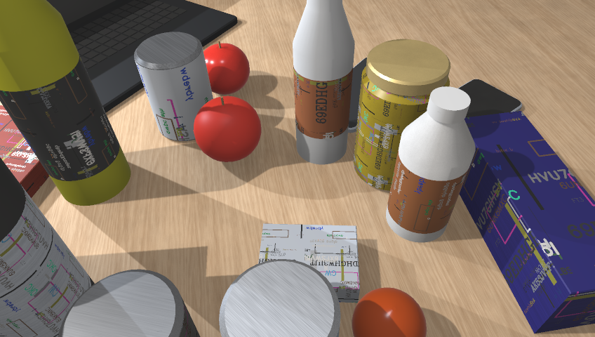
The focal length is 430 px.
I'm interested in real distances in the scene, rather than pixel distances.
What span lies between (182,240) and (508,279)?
306 mm

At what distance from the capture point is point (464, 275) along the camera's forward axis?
392 mm

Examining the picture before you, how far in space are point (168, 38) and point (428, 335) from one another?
402 millimetres

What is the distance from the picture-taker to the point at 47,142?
393mm

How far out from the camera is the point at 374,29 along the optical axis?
0.70 meters

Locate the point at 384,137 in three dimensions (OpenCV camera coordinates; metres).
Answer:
(0.082, -0.029, 0.407)

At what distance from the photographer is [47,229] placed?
292 millimetres

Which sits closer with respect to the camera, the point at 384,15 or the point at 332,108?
the point at 332,108

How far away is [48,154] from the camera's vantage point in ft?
1.33

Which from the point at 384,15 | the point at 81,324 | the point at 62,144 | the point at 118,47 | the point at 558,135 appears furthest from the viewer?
the point at 384,15

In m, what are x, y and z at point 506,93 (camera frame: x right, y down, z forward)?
(0.273, -0.098, 0.562)

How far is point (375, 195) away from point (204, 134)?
0.19m

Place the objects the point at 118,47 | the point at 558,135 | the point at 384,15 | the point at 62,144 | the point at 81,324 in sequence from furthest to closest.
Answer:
1. the point at 384,15
2. the point at 118,47
3. the point at 558,135
4. the point at 62,144
5. the point at 81,324

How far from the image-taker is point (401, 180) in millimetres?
378

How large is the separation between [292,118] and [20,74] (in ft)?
0.98

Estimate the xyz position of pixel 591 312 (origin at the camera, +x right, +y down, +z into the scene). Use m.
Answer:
(0.230, 0.112, 0.336)

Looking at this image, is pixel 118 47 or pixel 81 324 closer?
pixel 81 324

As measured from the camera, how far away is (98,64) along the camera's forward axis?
2.066 feet

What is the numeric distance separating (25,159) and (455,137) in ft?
1.47

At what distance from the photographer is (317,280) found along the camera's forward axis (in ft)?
0.89

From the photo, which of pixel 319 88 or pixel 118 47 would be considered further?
pixel 118 47

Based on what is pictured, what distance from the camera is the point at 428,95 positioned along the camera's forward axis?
1.226 feet

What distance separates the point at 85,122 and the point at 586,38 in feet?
2.35
